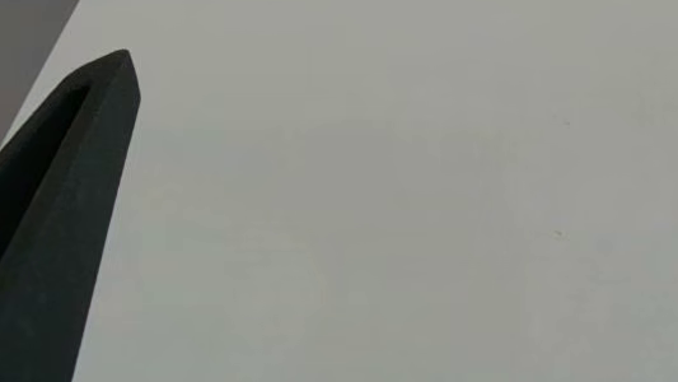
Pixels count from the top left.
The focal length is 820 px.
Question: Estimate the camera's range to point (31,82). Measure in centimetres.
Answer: 92.2cm

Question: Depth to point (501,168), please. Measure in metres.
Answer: 0.446m

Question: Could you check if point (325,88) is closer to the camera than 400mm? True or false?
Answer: False

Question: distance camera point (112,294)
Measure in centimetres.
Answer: 41.0cm

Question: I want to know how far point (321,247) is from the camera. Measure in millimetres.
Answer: 419mm

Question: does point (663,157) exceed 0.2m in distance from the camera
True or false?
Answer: True

